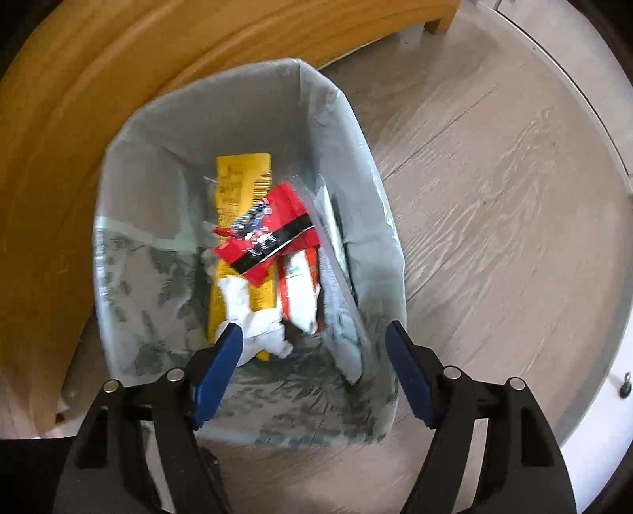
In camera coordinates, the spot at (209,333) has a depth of 0.28 m.
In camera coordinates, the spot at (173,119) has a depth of 0.17 m.
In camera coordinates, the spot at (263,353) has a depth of 0.27 m.
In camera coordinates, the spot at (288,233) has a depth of 0.25 m.
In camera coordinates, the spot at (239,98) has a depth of 0.17 m.
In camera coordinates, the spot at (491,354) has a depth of 0.31 m.
